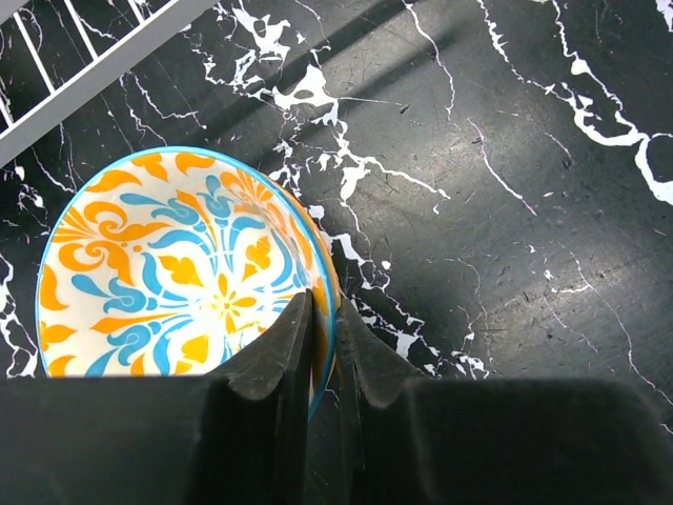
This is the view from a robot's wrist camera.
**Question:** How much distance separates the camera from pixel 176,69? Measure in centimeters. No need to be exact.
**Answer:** Estimated at 22 cm.

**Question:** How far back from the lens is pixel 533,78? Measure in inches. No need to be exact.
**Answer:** Roughly 7 in.

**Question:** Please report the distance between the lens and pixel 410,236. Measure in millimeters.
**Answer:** Roughly 197 mm.

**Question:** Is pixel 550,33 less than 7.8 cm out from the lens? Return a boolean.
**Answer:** false

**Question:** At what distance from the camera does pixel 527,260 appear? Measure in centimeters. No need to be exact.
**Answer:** It's about 19 cm away.

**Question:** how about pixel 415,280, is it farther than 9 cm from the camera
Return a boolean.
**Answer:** true

